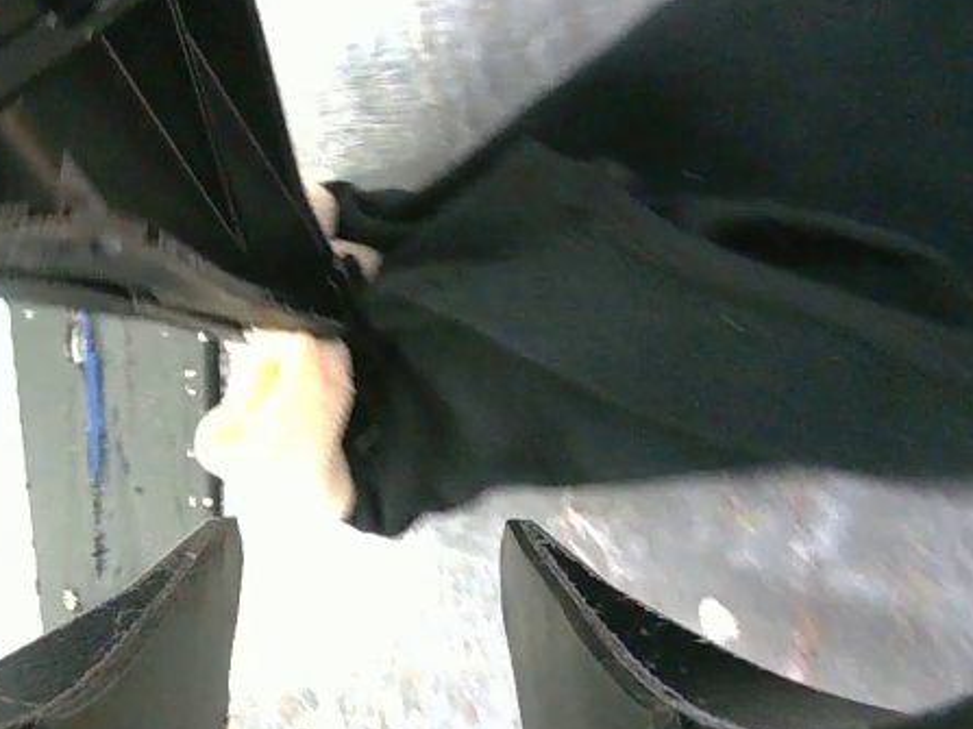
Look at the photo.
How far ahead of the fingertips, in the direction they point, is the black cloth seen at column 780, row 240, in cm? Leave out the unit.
3.1
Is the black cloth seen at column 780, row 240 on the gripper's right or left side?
right
